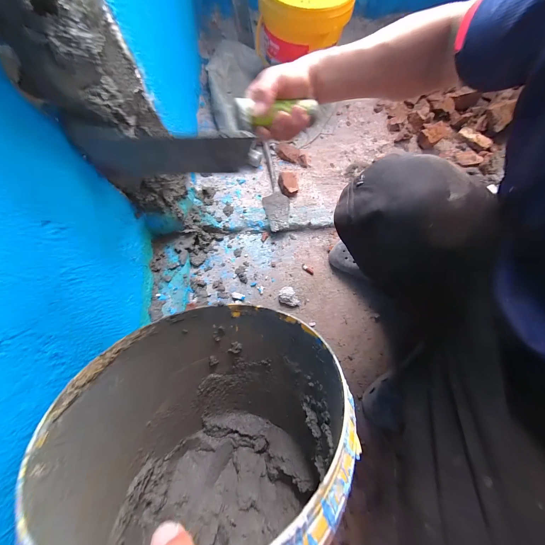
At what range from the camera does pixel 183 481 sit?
0.431 metres

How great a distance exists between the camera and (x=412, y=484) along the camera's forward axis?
0.766 feet

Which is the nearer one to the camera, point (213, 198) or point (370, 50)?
point (370, 50)

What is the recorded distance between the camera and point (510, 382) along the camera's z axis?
26.8 centimetres

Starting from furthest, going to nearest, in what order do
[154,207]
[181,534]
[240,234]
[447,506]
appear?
[240,234], [154,207], [447,506], [181,534]

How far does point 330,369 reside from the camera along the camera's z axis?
0.984ft

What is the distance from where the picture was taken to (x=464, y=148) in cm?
76.9

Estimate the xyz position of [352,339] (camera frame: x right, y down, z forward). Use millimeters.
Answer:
(204, 171, 608)

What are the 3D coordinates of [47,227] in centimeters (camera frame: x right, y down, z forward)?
(-28.4, -5.7, 30.0)

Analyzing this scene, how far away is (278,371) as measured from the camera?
41.8 cm

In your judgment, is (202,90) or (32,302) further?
(202,90)

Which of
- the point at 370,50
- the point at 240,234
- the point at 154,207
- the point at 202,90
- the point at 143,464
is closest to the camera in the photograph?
the point at 370,50

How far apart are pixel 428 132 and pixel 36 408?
1064 millimetres

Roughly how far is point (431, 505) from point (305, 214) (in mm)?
616

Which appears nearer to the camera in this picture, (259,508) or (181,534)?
(181,534)

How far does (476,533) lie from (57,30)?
1.940ft

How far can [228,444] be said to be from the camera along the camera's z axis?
1.590 ft

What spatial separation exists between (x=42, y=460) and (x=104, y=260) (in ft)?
0.940

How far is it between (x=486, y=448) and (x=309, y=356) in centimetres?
19.7

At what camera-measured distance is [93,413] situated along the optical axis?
300 millimetres

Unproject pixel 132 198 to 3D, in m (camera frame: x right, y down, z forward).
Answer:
(-0.283, -0.151, 0.482)

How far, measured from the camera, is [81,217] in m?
0.361

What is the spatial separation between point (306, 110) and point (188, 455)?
63.8 centimetres
